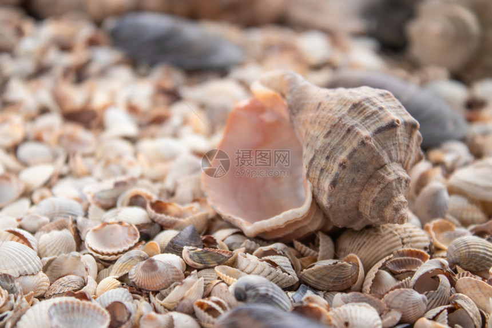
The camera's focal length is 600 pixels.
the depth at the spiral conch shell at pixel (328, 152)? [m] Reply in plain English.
About 0.184 m.
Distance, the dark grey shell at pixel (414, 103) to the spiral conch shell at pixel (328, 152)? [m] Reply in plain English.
Roughly 0.103 m in a straight line.
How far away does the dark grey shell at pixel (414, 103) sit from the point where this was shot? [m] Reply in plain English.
It's 0.270 m away.
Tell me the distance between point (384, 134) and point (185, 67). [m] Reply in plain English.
About 0.208 m, straight-line.
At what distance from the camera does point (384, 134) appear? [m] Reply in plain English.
Estimated at 0.180 m.
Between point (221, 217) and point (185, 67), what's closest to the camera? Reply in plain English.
That's point (221, 217).
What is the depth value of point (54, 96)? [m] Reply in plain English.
Roughly 0.297 m.
